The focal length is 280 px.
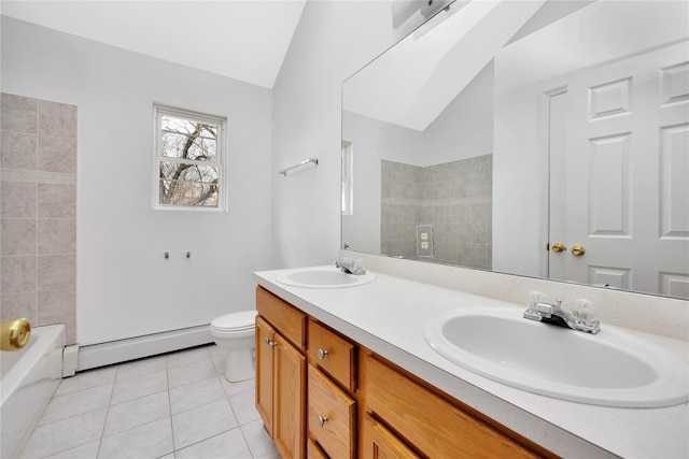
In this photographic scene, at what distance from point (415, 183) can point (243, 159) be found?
1.99 metres

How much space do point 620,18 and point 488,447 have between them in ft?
3.64

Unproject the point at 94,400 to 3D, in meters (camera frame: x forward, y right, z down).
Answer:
(1.80, -1.58, 1.08)

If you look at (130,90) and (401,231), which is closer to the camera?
(401,231)

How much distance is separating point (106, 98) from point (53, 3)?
595 millimetres

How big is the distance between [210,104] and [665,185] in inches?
117

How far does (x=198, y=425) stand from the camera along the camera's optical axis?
1.59 m

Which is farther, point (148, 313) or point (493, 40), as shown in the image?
point (148, 313)

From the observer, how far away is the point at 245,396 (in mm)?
1867

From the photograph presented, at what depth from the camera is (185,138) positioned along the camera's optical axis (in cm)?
262

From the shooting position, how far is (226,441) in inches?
58.2

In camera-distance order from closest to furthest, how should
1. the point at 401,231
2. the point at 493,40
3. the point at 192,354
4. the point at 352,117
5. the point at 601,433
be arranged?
the point at 601,433 → the point at 493,40 → the point at 401,231 → the point at 352,117 → the point at 192,354

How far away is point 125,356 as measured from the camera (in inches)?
88.7

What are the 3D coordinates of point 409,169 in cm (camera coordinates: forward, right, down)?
(142, 32, -30)

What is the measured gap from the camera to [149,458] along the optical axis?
1.36 m

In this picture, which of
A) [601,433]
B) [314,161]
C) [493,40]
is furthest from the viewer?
[314,161]

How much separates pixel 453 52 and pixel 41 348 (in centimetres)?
274

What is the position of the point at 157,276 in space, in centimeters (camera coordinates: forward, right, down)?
(240, -158, 40)

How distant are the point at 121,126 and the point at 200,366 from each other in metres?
2.00

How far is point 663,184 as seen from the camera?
706mm

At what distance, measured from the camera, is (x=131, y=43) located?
223 cm

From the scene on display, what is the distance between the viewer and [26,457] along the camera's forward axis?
4.41 ft

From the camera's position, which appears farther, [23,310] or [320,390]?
[23,310]
